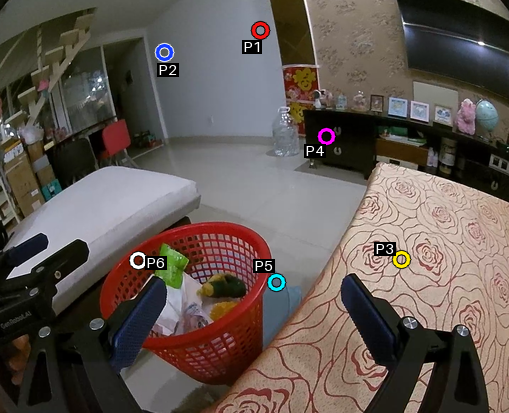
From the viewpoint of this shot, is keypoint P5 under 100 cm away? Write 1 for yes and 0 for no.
1
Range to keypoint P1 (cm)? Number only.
158.3
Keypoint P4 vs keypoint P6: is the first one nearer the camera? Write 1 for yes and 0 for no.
0
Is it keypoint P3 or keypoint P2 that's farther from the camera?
keypoint P2
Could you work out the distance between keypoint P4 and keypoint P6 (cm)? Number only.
137.3
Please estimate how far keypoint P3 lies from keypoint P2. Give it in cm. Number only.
358.2
